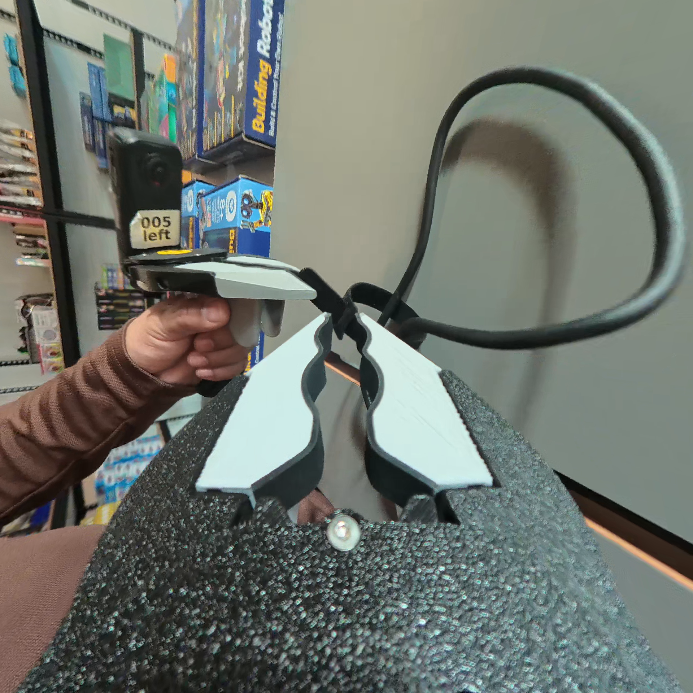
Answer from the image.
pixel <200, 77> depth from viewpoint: 52 centimeters.
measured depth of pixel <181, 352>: 24 centimeters.
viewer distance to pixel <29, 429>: 26 centimeters.
